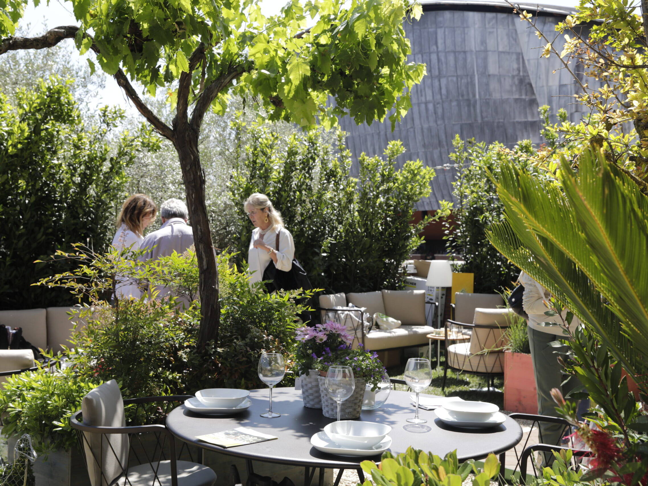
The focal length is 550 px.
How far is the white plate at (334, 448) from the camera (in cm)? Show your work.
Edge pixels: (310, 441), (389, 446)
True size: about 27.9 cm
Size in pixels = sqrt((389 - 310)^2 + (446 - 441)^2) = 79 px
Depth = focal length * true size / size in pixels = 550 * 27.9 / 79 = 194.2 cm
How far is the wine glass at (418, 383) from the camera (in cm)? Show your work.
Edge pixels: (418, 357), (418, 423)
True size: about 28.2 cm
Size in pixels = 423 - 357 = 66 px
Depth = focal length * true size / size in pixels = 550 * 28.2 / 66 = 235.0 cm
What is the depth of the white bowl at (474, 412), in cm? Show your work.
Edge pixels: (442, 407), (499, 409)
True size: about 24.4 cm
Size in pixels = sqrt((499 - 442)^2 + (409 - 407)^2) = 57 px
Depth = focal length * true size / size in pixels = 550 * 24.4 / 57 = 235.4 cm
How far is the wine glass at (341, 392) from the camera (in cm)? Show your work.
Edge pixels: (338, 365), (338, 421)
True size: about 21.4 cm
Size in pixels = 421 - 365 = 56 px
Depth = focal length * true size / size in pixels = 550 * 21.4 / 56 = 210.2 cm
